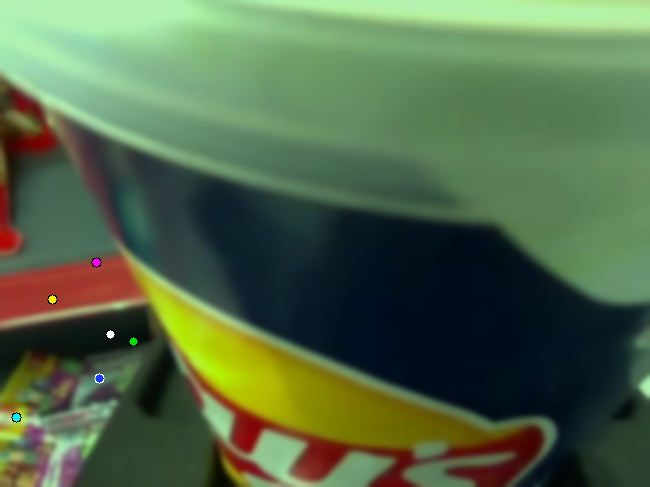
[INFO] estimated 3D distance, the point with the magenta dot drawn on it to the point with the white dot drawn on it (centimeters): 51
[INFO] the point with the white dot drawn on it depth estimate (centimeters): 89
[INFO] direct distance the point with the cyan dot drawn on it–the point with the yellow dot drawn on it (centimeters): 46
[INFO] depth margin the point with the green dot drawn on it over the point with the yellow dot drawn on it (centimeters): 47
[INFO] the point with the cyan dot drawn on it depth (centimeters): 78
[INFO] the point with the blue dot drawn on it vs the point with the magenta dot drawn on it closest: point with the magenta dot drawn on it
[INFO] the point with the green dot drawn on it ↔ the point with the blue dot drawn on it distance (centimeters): 8
